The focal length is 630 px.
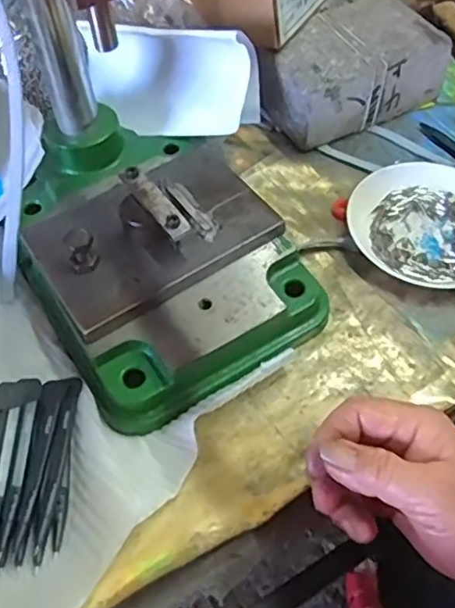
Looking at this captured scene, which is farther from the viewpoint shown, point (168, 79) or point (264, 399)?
point (168, 79)

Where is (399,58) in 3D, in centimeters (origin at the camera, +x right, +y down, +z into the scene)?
(14.3, -20.3, 49.8)

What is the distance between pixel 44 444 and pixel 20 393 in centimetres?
3.8

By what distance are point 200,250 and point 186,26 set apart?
0.204 metres

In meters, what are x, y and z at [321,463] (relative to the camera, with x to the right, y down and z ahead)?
(0.046, 0.076, 0.312)

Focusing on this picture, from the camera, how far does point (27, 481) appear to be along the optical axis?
0.360 meters

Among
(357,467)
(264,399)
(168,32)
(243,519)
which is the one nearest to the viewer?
(357,467)

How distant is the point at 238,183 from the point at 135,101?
142mm

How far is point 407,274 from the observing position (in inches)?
17.48

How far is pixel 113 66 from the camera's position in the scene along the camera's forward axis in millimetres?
501

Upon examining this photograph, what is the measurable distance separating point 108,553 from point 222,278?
6.66 inches

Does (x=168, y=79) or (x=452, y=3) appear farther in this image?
(x=452, y=3)

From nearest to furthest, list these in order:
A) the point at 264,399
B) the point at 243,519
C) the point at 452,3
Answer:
1. the point at 243,519
2. the point at 264,399
3. the point at 452,3

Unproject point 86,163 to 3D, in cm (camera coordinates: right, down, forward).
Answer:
(-10.7, -10.8, 47.0)

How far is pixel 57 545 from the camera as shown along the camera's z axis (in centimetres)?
35.1

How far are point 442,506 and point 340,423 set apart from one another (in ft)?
0.191

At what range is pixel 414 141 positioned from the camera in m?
0.526

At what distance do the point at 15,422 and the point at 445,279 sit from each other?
0.975 ft

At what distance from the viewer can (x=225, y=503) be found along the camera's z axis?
0.358 m

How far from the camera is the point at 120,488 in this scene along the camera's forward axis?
1.152 ft

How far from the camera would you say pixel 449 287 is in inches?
17.07

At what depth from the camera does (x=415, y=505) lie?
29.2 centimetres

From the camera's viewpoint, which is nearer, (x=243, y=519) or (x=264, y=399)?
(x=243, y=519)
